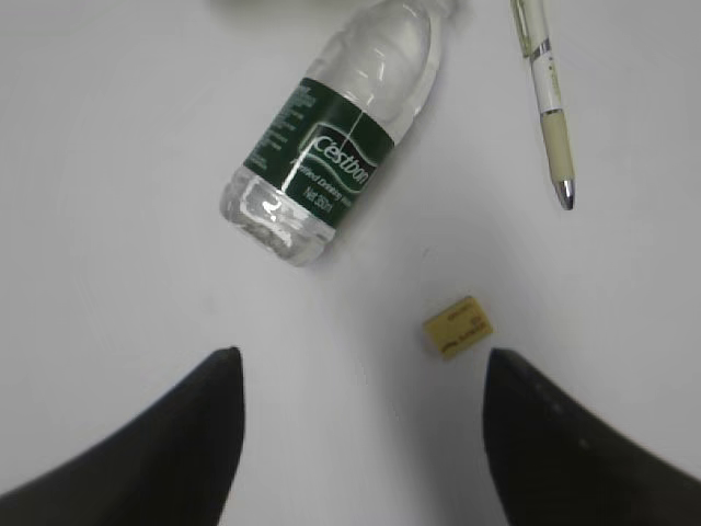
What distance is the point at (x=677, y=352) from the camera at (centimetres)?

Its depth is about 29.5 centimetres.

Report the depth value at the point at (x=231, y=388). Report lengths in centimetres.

10.9 centimetres from the camera.

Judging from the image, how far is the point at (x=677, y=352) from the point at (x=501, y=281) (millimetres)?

It's about 101 millimetres.

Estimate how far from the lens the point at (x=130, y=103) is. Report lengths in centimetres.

Roughly 31.8 centimetres from the viewpoint.

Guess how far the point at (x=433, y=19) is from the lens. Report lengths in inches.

It's roughly 11.7 inches from the lens.

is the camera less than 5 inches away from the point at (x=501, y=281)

Nope

